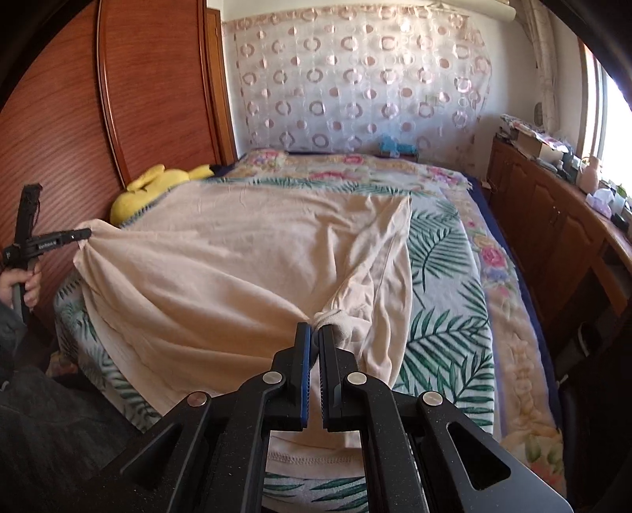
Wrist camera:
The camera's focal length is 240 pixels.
(1) Can you tell how far point (218, 260) is from the camera (inches)?
Solution: around 11.1in
(2) is the camera less than 7in away from the sleeve seen at (387, 261)
Answer yes or no.
Solution: no
(3) the camera and point (498, 392) more than 5.7in apart? Answer yes or no.
Solution: yes
